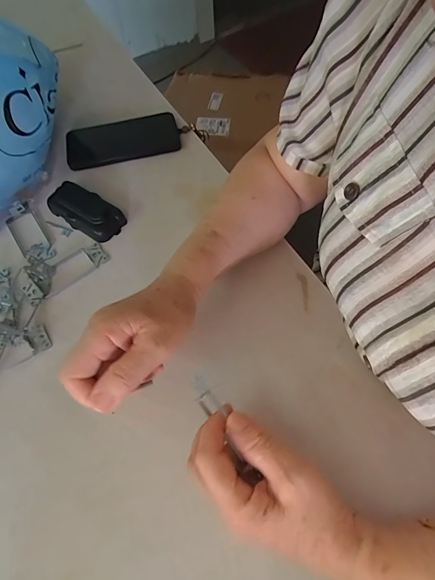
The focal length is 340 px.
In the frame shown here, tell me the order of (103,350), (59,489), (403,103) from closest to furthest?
1. (403,103)
2. (103,350)
3. (59,489)

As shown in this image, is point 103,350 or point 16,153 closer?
point 103,350

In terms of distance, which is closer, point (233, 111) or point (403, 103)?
point (403, 103)

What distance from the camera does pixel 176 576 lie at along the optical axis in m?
0.29

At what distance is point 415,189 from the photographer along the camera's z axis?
222 mm

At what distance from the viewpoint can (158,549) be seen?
29.8 cm

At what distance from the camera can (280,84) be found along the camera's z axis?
112.3 cm

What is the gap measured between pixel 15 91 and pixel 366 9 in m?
0.37

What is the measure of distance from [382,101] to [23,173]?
430 mm

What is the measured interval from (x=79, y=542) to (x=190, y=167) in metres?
0.45

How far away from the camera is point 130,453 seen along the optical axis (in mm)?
330

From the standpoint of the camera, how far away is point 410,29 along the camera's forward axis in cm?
21.4

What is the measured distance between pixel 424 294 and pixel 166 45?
2.26m

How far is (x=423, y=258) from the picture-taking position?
23.5 cm

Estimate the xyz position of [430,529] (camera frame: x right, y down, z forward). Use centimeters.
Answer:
(16.4, 18.4, 26.4)

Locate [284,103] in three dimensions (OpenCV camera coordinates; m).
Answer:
(0.066, -0.186, 0.341)

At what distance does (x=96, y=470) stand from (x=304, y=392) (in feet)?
0.72

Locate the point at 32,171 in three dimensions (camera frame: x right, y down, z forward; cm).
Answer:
(-25.1, -16.1, 46.6)

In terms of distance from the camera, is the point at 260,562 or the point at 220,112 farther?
the point at 220,112

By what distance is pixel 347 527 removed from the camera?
24.0cm

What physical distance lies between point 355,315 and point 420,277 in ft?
0.19

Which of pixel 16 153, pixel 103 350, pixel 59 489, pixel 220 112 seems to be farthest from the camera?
pixel 220 112

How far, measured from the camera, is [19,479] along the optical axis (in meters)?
0.32
